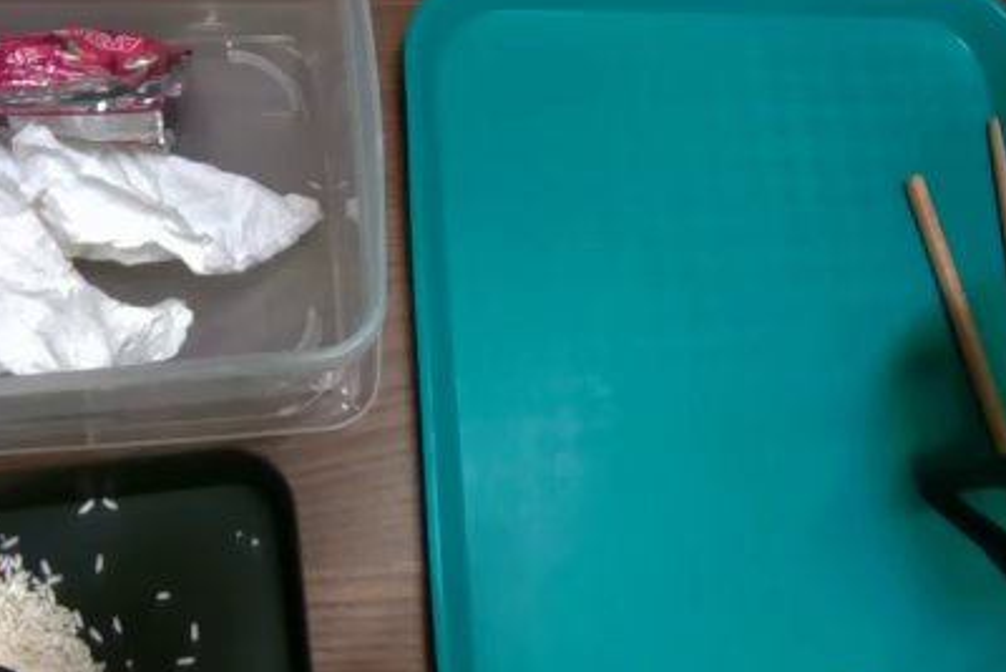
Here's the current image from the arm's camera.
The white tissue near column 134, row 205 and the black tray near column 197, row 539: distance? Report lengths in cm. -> ~12.9 cm.
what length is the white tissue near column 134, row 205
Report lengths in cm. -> ~9.9 cm.
